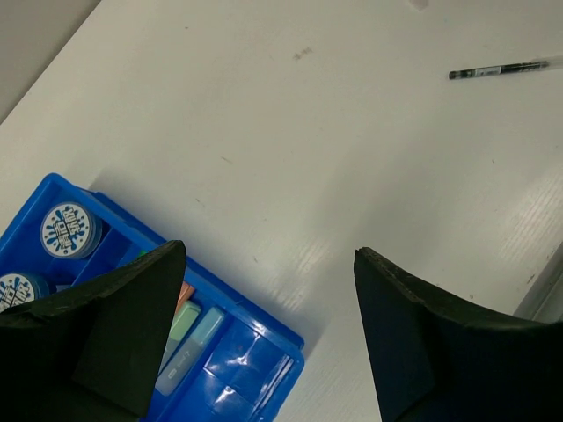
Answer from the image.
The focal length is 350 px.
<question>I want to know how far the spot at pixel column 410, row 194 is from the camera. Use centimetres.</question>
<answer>Around 41.4cm</answer>
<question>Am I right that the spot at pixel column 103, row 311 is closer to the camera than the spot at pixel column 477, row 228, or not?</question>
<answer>Yes</answer>
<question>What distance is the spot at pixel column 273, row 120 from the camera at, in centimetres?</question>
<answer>Around 45.0cm</answer>
